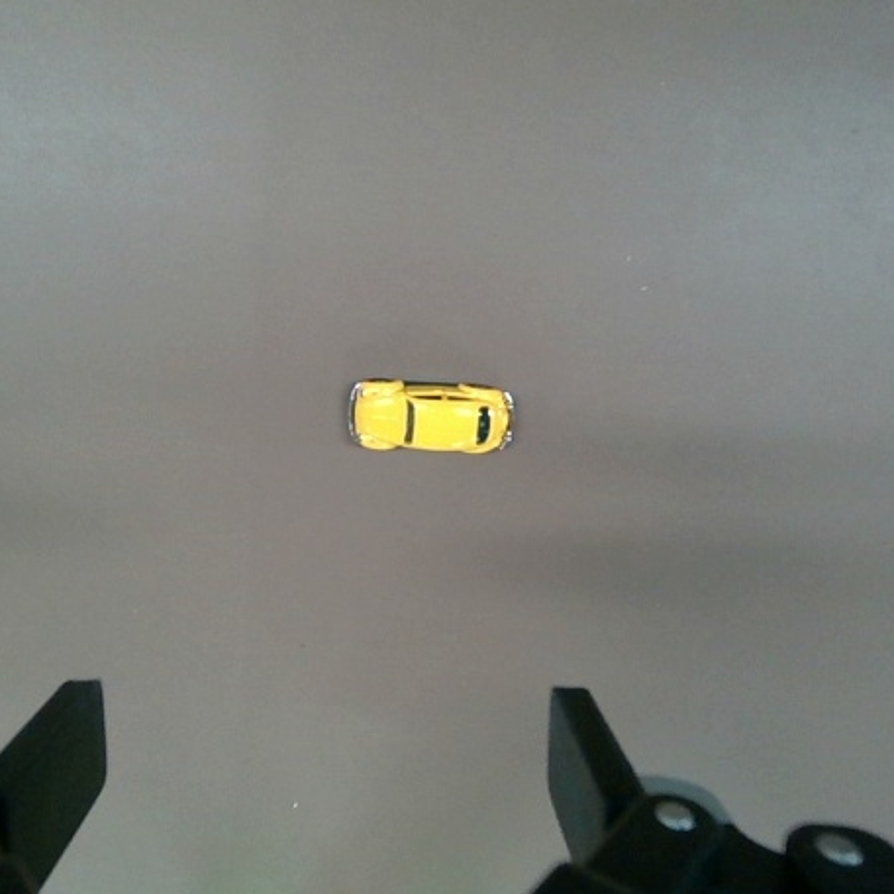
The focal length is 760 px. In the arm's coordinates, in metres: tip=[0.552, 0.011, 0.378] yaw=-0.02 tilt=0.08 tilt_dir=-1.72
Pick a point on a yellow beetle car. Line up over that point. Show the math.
Yellow beetle car: at (393, 414)
Spot straight below the gripper: (367, 411)
Error right in the image ≈ 0.017 m
Error up in the image ≈ -0.001 m
Image right, in the arm's axes = (cos(yaw), sin(yaw)) = (cos(-0.02), sin(-0.02)) = (1.000, -0.020)
Image up, in the arm's axes = (-sin(yaw), cos(yaw)) = (0.020, 1.000)
Move = error right × image right + error up × image up = 0.017 × (1.000, -0.020) + (-0.001) × (0.020, 1.000) = (0.017, -0.001) m
Target = tip + move = (0.552, 0.011) + (0.017, -0.001) = (0.569, 0.010) m
Length of the move = √(0.017² + (-0.001)²) = 0.017 m
Lined up before the move (within 0.02 m)? 0.017 < 0.02, so yes
